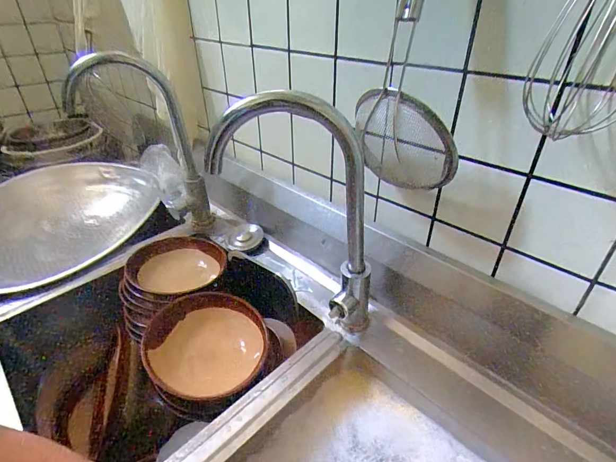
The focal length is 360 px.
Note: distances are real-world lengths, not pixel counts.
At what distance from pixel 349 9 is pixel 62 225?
0.878m

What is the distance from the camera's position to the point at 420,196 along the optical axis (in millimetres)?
501

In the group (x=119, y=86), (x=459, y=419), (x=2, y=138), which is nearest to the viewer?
(x=459, y=419)

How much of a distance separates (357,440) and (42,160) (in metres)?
1.265

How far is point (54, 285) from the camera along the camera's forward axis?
26.06 inches

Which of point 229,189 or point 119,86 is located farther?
point 119,86

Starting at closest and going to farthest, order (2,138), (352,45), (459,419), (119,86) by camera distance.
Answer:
(459,419), (352,45), (119,86), (2,138)

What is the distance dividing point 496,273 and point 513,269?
23mm

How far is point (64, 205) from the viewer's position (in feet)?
3.168

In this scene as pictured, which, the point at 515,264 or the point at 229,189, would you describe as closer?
the point at 515,264

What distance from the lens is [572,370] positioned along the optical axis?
444 millimetres

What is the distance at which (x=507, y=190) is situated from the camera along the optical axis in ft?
1.405

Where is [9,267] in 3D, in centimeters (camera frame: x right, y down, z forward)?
(-73.2, 8.9, 87.5)

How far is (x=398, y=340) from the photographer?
0.559m

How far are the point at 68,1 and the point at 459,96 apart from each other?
3.872 feet

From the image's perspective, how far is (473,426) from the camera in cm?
47.8

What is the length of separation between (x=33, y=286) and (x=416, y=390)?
2.235 ft

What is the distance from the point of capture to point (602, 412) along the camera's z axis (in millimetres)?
429

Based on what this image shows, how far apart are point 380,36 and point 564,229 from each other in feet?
1.899

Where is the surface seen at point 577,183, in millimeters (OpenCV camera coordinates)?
(296, -52, 391)

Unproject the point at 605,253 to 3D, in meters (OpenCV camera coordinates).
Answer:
(0.324, 0.025, 0.389)

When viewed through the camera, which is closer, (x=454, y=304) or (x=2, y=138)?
(x=454, y=304)

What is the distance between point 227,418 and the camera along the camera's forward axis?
0.461m
